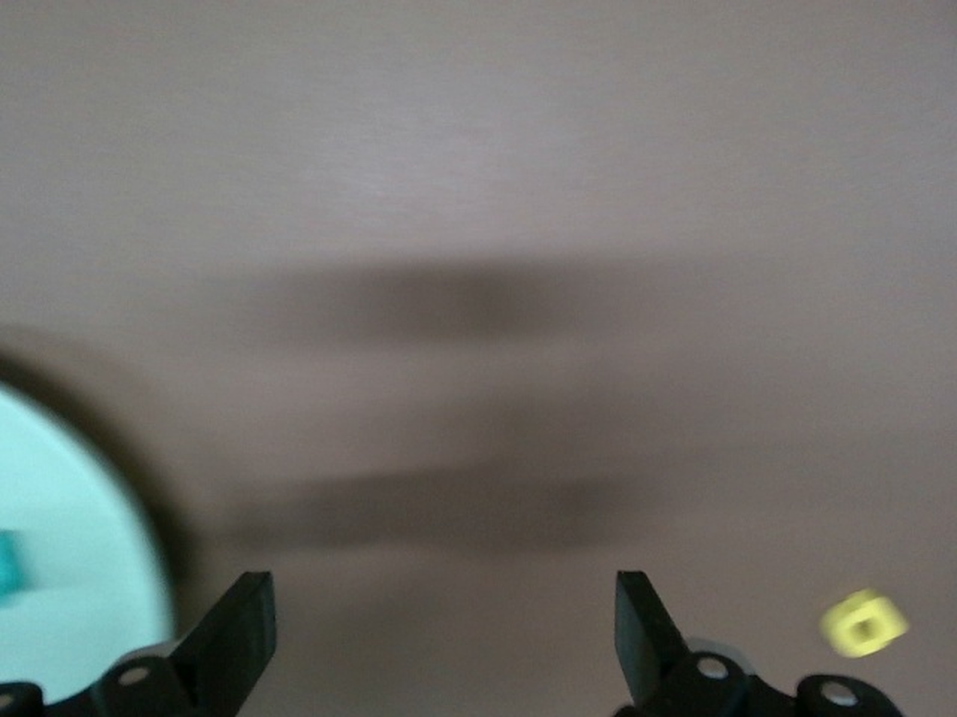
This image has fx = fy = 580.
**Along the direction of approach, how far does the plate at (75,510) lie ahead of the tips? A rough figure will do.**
approximately 5 centimetres

